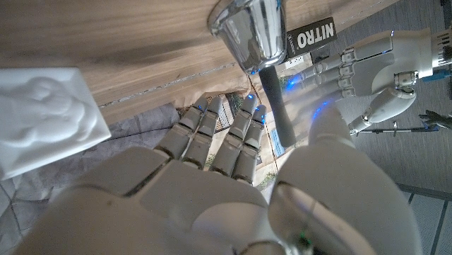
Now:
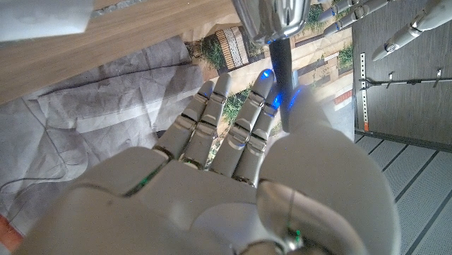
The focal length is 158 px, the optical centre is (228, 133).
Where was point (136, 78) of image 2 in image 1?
[125, 142]
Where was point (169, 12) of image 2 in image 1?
[165, 93]
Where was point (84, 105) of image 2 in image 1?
[64, 173]
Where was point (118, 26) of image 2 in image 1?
[116, 109]
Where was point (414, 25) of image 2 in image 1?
[365, 118]
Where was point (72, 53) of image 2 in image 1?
hidden
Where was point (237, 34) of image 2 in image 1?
[224, 100]
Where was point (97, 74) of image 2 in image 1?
hidden
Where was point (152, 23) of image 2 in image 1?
[148, 101]
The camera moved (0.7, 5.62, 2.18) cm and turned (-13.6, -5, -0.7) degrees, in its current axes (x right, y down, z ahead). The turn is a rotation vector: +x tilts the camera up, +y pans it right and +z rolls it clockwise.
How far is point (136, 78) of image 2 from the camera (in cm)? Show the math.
In image 1: (125, 142)
Lens distortion: small, but non-square pixels can throw off triangulation
Depth by eye ≈ 46.6 cm
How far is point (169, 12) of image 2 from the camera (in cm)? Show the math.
In image 1: (165, 93)
Lens distortion: small, but non-square pixels can throw off triangulation
Depth by eye ≈ 31.3 cm
